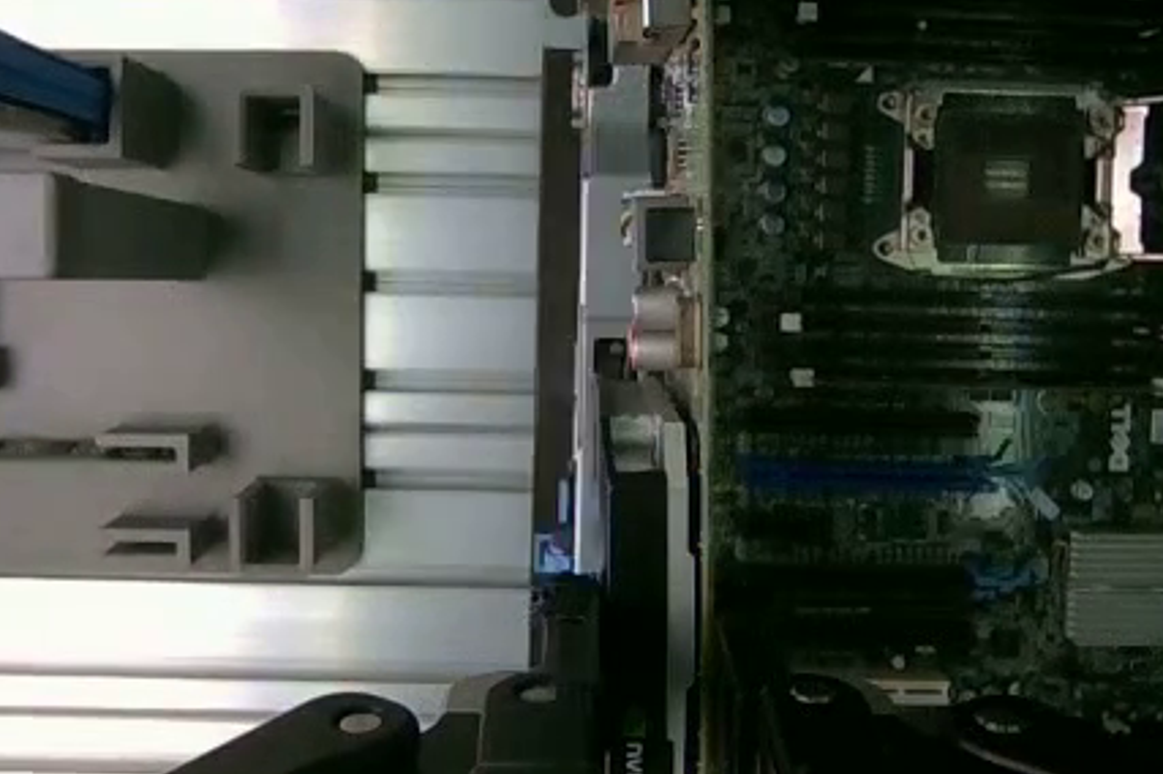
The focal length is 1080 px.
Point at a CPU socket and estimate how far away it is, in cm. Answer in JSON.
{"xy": [1009, 164], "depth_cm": 41.5}
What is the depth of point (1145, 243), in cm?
40.4
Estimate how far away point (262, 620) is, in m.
0.435
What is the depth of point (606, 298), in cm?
26.5
